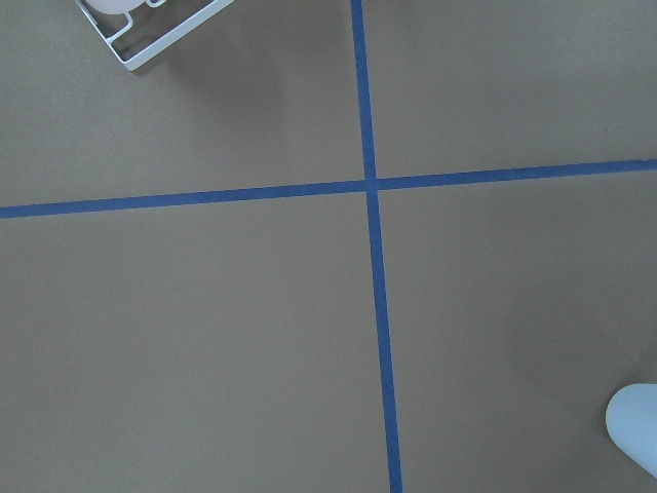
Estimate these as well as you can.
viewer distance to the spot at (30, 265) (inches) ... 16.2
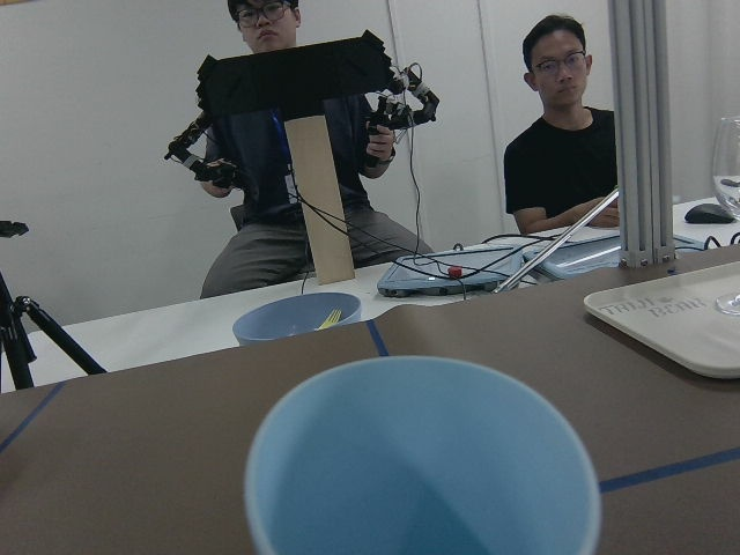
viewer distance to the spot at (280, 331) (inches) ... 34.1
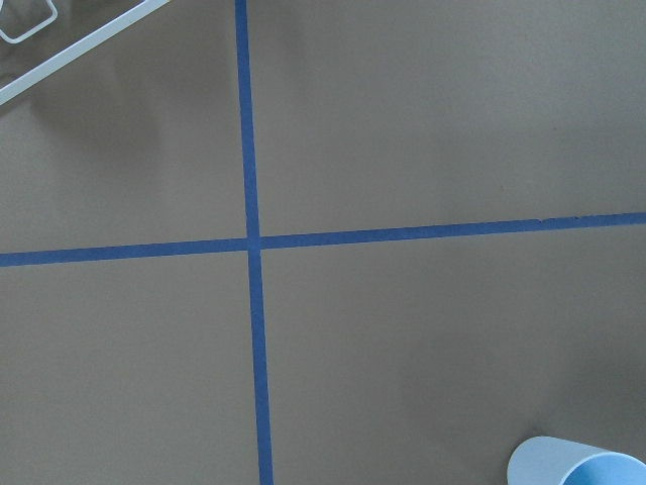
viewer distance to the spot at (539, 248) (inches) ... 15.1
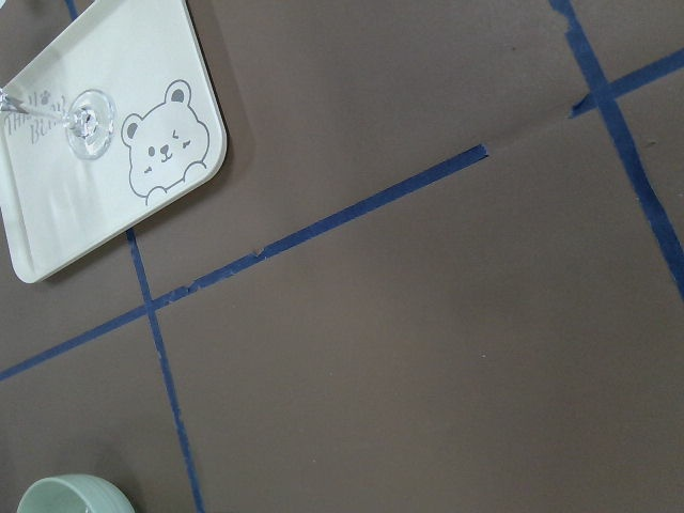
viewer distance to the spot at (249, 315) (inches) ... 15.8
